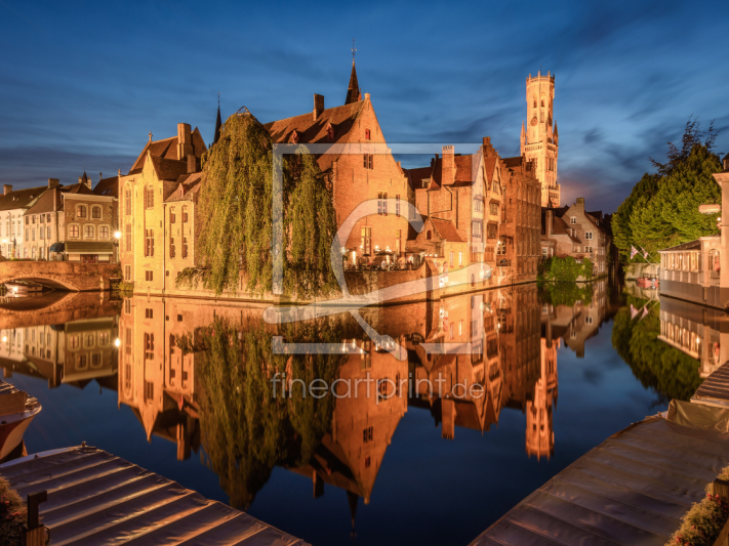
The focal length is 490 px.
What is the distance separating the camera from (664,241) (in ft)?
159

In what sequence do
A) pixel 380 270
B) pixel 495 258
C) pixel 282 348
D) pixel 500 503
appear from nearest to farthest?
pixel 500 503, pixel 282 348, pixel 380 270, pixel 495 258

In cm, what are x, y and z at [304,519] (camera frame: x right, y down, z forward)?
(-76, 310, 619)

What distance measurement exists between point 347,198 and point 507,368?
958 inches

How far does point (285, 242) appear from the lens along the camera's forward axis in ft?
81.5

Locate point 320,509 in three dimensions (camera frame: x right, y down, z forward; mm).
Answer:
(-575, 3102, 6447)

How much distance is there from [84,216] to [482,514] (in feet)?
215

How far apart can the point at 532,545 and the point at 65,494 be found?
454cm

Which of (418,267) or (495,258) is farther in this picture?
(495,258)

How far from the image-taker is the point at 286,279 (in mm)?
24172

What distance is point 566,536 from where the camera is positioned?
4113 mm

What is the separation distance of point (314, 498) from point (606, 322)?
23304mm

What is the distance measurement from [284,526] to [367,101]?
119 feet

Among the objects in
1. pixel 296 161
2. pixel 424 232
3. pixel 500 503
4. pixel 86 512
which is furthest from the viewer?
pixel 424 232

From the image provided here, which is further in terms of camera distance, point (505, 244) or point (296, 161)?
point (505, 244)

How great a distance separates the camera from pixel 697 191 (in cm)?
4071

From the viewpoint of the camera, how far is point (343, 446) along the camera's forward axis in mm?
8419

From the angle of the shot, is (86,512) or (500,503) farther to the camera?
(500,503)

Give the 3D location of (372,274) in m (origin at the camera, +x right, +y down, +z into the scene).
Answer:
(0.52, 0.06, 30.54)

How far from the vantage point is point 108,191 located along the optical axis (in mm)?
65287

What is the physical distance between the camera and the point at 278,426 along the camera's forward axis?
30.5 feet

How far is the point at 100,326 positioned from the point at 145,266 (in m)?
18.6

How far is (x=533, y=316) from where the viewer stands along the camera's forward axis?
27057mm
